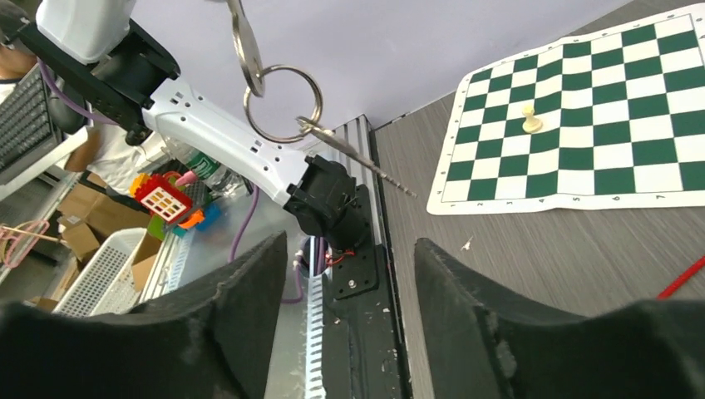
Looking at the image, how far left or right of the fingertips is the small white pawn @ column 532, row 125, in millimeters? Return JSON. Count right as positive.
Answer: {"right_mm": 251}
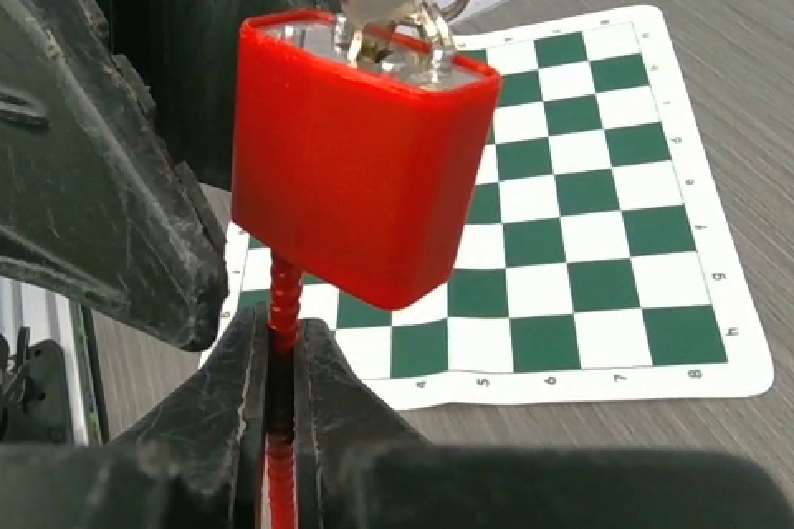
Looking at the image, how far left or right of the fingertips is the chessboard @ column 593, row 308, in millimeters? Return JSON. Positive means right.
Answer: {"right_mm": 177}
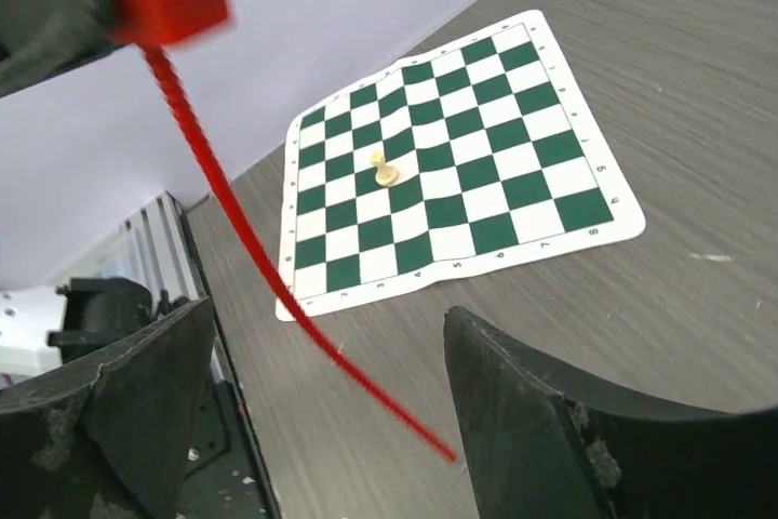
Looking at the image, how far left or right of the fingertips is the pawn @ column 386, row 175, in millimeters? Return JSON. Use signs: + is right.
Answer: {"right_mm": 58}
